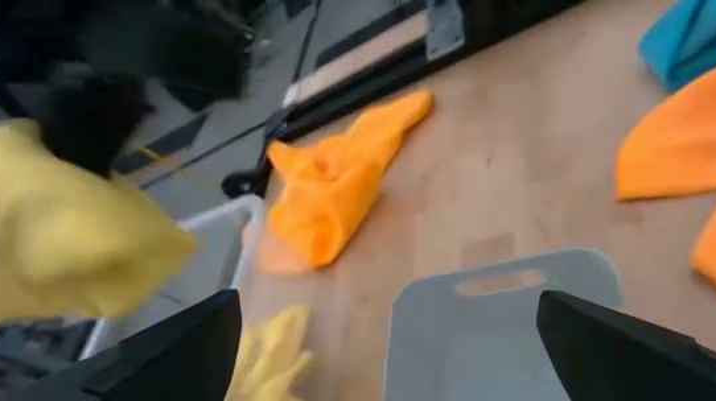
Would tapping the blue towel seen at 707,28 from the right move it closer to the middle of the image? Yes
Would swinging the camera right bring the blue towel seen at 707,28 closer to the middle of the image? Yes
